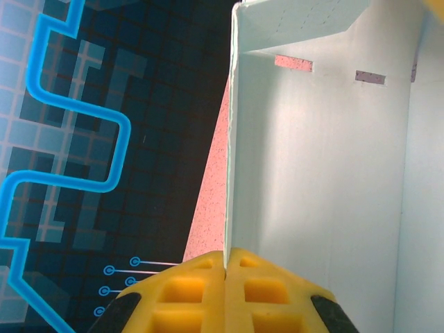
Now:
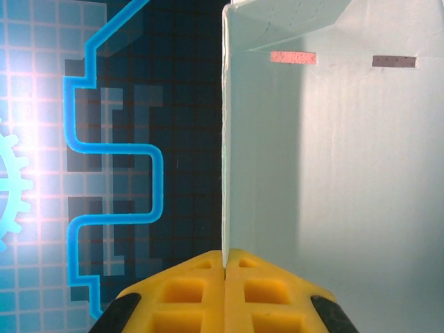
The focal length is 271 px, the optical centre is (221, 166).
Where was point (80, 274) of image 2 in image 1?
[6, 235]
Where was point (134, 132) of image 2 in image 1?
[106, 95]
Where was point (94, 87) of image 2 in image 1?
[74, 36]
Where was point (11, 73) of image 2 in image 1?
out of view
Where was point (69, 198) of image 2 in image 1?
[14, 148]
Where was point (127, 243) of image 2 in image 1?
[72, 210]
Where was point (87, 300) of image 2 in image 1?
[8, 265]
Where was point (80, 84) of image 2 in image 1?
[58, 29]
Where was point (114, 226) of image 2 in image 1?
[61, 189]
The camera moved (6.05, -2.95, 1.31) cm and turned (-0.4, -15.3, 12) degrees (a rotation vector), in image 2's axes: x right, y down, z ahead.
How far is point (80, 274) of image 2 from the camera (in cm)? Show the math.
Same point in image 1: (6, 235)
Lens distortion: small
Corrected for the turn = (6, 235) rotated by (0.4, 15.3, -12) degrees = (120, 253)
Shift in x = 120 - 80 = 40 px
Pixels from centre = 120 - 221 = -101 px
Depth = (focal length · move right - pixels from centre · move ahead) / shift = (271 · 6.05 - (-101) · 1.31) / 40 = (1639.55 - (-132.31)) / 40 = 1771.86 / 40 = 44.3 cm
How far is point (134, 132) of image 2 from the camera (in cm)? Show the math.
Same point in image 1: (106, 95)
Lens distortion: small
Corrected for the turn = (106, 95) rotated by (0.4, 15.3, -12) degrees = (173, 115)
Shift in x = 173 - 134 = 39 px
Pixels from centre = 173 - 221 = -48 px
Depth = (focal length · move right - pixels from centre · move ahead) / shift = (271 · 6.05 - (-48) · 1.31) / 39 = (1639.55 - (-62.88)) / 39 = 1702.43 / 39 = 43.7 cm
